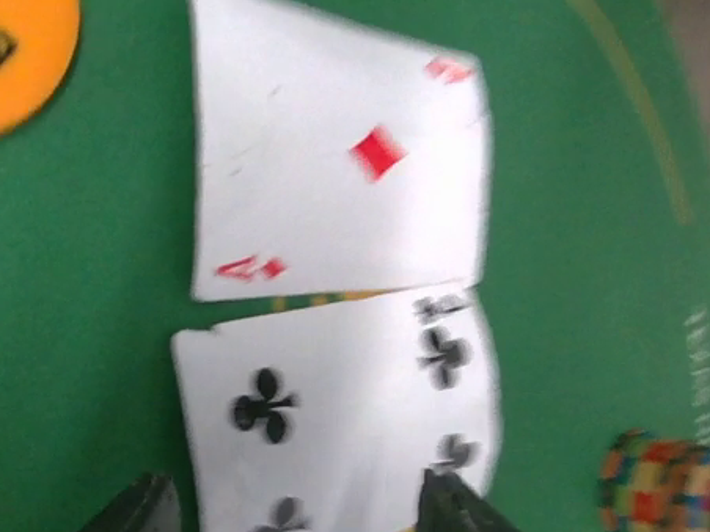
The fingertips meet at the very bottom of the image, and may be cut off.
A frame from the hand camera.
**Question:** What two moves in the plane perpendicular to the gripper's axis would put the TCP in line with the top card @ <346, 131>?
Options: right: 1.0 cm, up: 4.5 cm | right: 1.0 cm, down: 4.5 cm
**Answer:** right: 1.0 cm, up: 4.5 cm

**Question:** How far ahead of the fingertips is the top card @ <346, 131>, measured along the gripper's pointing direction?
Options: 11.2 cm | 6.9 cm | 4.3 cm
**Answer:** 6.9 cm

